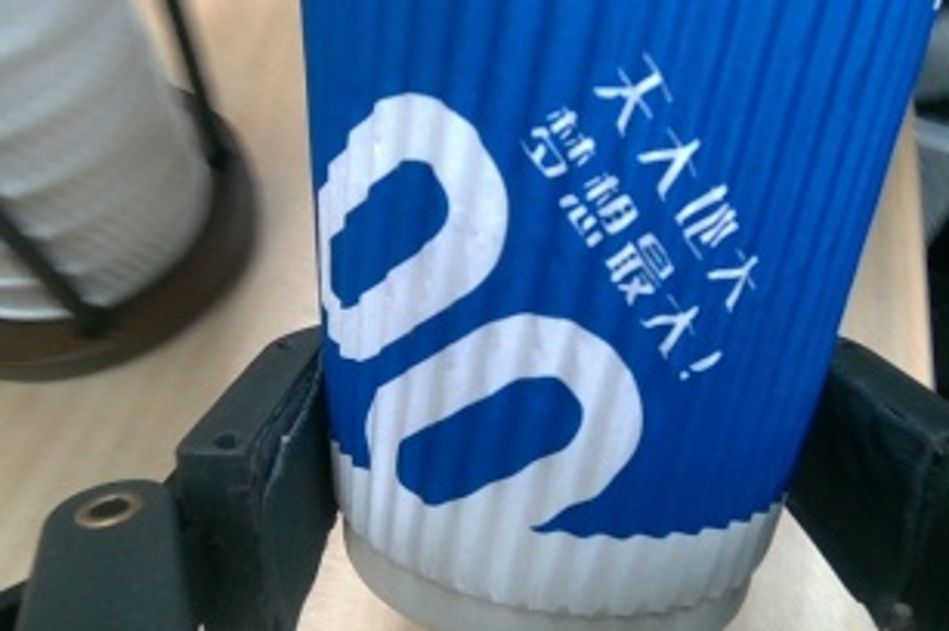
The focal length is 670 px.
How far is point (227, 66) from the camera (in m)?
0.240
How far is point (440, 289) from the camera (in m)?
0.060
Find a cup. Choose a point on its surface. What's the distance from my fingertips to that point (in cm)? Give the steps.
Where the fingertips would meet: pixel (547, 369), depth ≈ 11.2 cm
Cup: pixel (607, 125), depth ≈ 5.2 cm
Forward = object depth - fingertip depth = 5.2 - 11.2 = -6.0 cm
Right of the fingertips ≈ -0.1 cm
Down from the fingertips ≈ -2.3 cm
Straight-line distance = √(forward² + right² + down²) = √((-6.0)² + (-0.1)² + (-2.3)²) = 6.4 cm
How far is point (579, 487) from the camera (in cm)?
6.5
